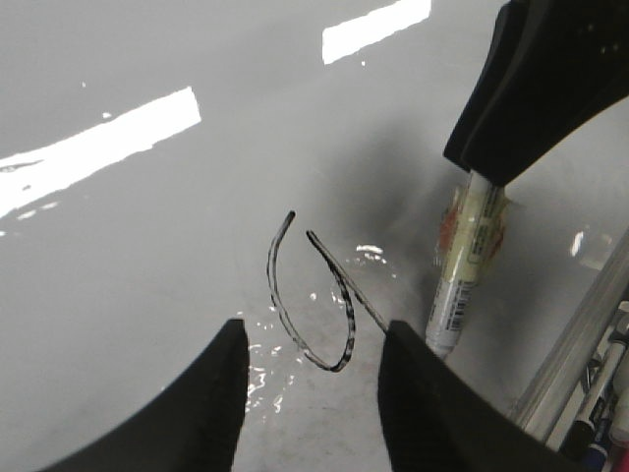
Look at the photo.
Check whether the marker located at x=457, y=295 lies right of the TCP. Write 1 for yes and 0 for no.
1
Along the gripper's forward direction, how far do the fingertips have left to the rail located at x=580, y=344 in inches? Tell me briefly.
Around 5.7 in forward.
remaining TCP advance to the marker located at x=457, y=295 in inches? Tell me briefly.
3.2 in or so.
Which way is the rail located at x=580, y=344 from the fingertips, left or right, and how far in inches? Tell me briefly.
From here, 6.3 in to the right.
